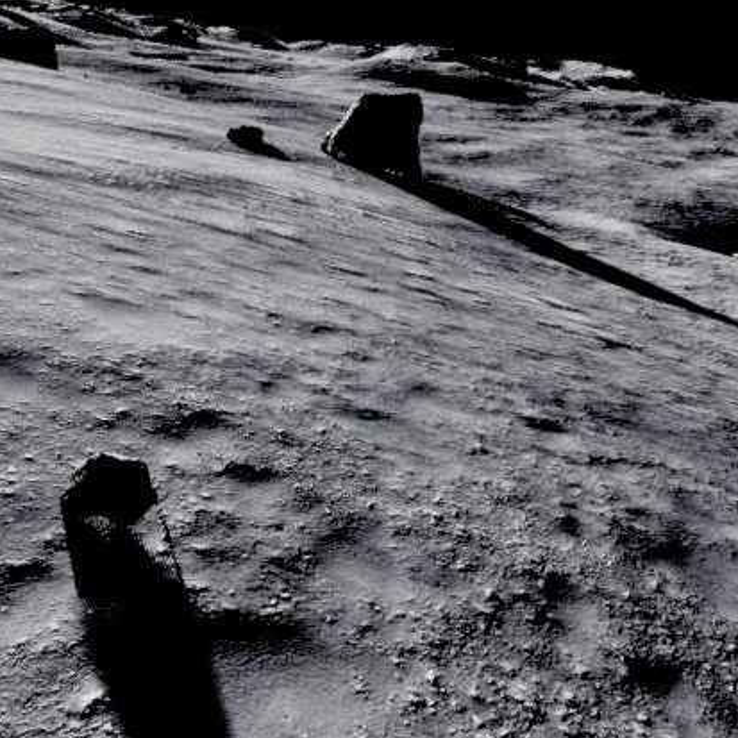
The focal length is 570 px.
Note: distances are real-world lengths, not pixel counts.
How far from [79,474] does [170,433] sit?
1.69m

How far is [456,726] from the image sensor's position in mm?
4056

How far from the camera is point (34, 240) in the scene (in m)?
9.55

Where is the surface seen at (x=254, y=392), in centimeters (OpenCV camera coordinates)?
(-149, 30, 728)

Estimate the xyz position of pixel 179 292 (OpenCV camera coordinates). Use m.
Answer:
(-3.26, -1.31, 9.58)

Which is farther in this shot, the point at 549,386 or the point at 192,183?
the point at 192,183

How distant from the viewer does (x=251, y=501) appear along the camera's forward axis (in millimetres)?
5401

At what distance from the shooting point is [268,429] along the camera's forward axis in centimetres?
662

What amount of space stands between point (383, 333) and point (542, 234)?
3096cm

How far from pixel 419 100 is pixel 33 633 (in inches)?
1923

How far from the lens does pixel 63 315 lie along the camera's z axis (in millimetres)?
7286

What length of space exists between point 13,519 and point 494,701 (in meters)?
3.92

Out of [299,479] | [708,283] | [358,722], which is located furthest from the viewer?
[708,283]

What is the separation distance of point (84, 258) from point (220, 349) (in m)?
3.60

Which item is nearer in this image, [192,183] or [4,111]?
[192,183]

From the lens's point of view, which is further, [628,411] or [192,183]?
[192,183]

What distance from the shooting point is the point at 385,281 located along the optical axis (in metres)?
15.0

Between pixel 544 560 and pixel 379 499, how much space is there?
1.89m

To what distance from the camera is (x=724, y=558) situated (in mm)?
7745

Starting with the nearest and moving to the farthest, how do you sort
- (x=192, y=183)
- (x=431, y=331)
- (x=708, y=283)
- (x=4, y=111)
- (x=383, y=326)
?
(x=383, y=326)
(x=431, y=331)
(x=192, y=183)
(x=4, y=111)
(x=708, y=283)

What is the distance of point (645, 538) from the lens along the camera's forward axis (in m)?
7.47

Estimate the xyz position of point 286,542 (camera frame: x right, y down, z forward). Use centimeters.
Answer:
(-76, 157, 510)

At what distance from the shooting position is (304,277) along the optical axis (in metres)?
12.9
